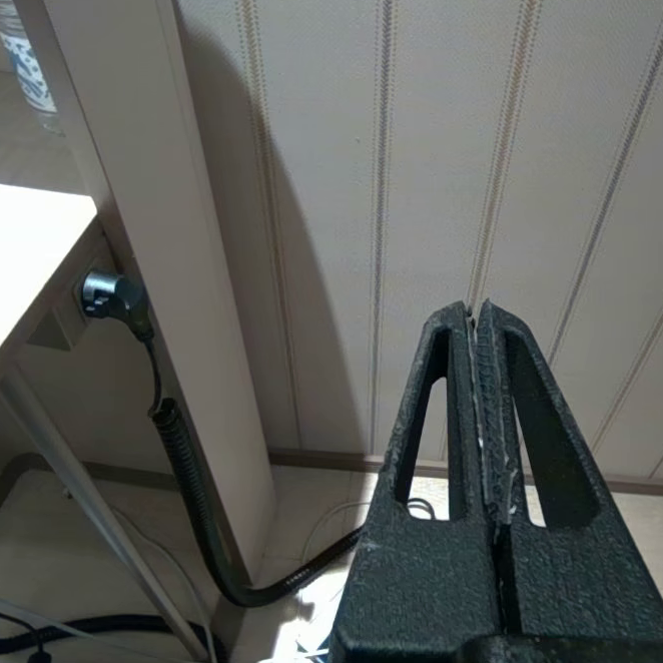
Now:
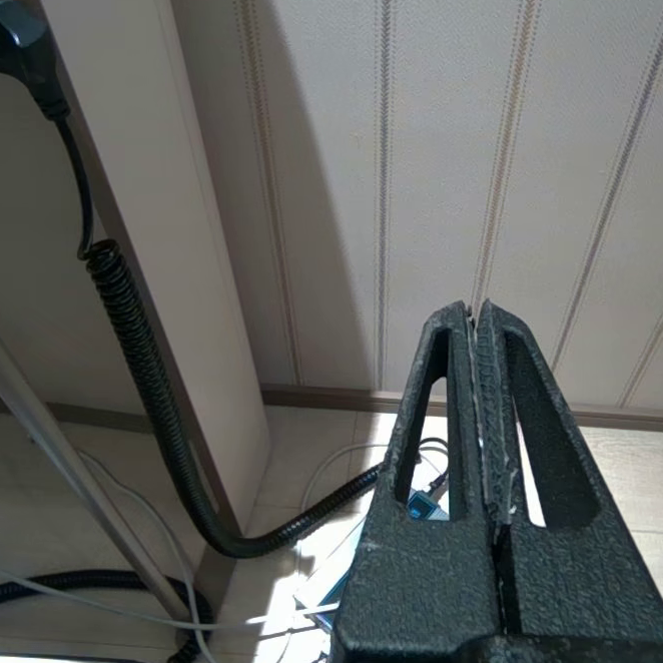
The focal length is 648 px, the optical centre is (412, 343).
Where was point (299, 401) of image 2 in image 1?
[301, 461]
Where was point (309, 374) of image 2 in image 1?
[312, 440]
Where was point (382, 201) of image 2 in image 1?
[376, 318]
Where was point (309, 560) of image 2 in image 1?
[310, 606]
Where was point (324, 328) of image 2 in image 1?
[326, 407]
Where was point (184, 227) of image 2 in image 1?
[218, 358]
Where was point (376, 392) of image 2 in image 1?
[368, 456]
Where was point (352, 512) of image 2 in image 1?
[347, 563]
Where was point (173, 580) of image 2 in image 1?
[193, 624]
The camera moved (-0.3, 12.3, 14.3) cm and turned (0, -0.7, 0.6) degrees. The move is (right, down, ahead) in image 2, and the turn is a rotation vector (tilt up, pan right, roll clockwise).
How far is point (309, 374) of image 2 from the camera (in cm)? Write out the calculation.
Match in image 1: (312, 440)
Lens distortion: small
Without the rotation = (312, 440) rotated by (0, 0.7, -0.6) degrees = (321, 441)
Disparity in y = 441 - 374 = 67 px
Pixels from centre = 441 - 343 = 98 px
Depth = (focal length * move down - pixels from centre * move ahead) / disparity = (648 * 12.3 - 98 * 14.3) / 67 = (7970.4 - 1401.4) / 67 = 6569 / 67 = 98.0 cm
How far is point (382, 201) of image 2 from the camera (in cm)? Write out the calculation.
Match in image 1: (376, 318)
Lens distortion: small
Without the rotation = (376, 318) rotated by (0, 0.7, -0.6) degrees = (384, 318)
Disparity in y = 318 - 201 = 117 px
Pixels from centre = 318 - 343 = -25 px
Depth = (focal length * move down - pixels from centre * move ahead) / disparity = (648 * 12.3 - (-25) * 14.3) / 117 = (7970.4 - (-357.5)) / 117 = 8327.9 / 117 = 71.2 cm
